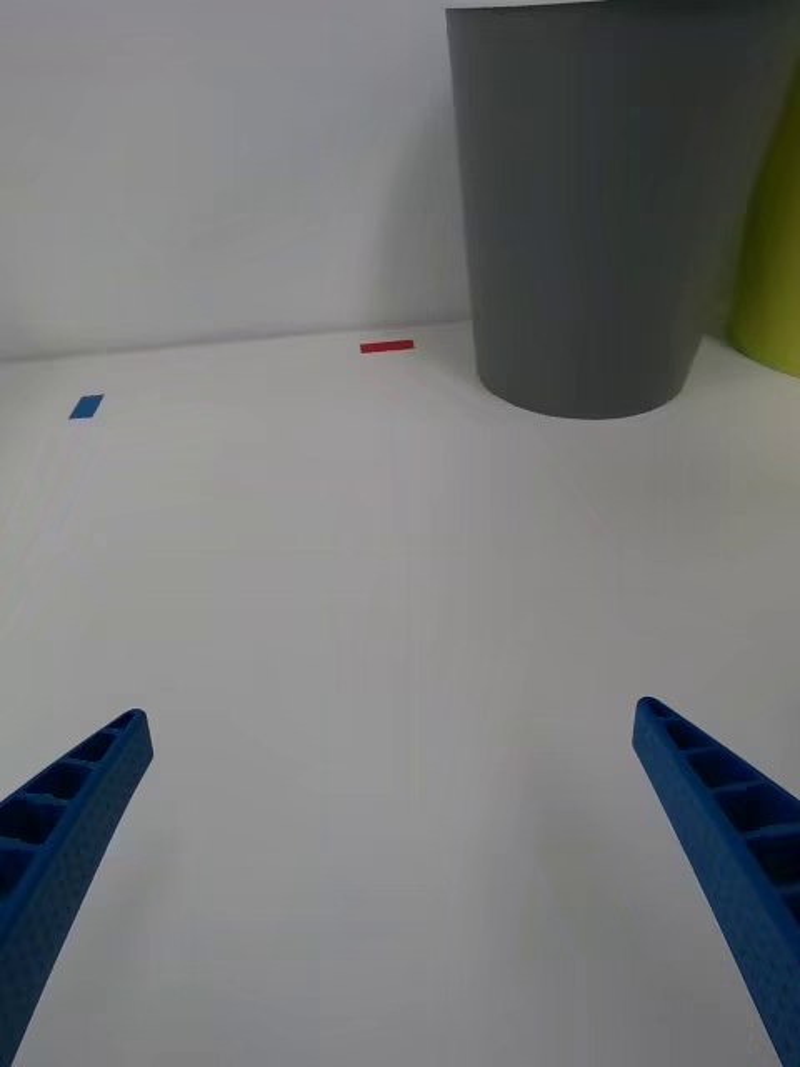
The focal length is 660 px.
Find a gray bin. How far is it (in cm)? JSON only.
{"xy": [610, 202], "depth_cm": 35.5}
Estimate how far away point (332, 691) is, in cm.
28.2
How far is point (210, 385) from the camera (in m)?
0.528
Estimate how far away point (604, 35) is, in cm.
29.8
